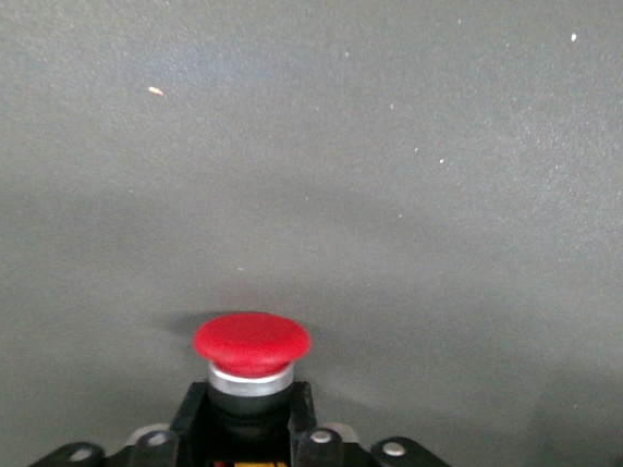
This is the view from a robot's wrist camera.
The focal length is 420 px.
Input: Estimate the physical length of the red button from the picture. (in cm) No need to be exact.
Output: 4
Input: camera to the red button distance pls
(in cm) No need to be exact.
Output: 14
